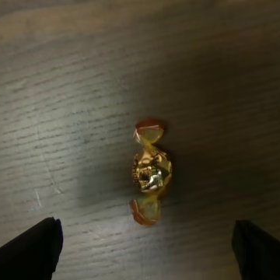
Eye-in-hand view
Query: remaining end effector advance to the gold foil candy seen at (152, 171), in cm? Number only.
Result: 3.8
